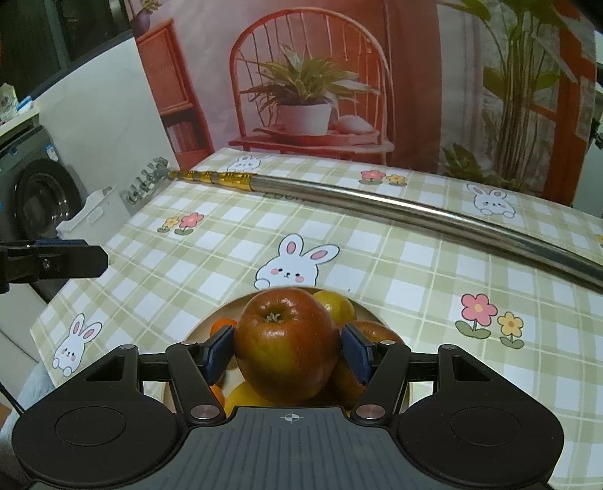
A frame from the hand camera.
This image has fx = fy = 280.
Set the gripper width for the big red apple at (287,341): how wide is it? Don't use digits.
forty-nine millimetres
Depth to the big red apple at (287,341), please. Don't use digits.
one hundred fourteen millimetres
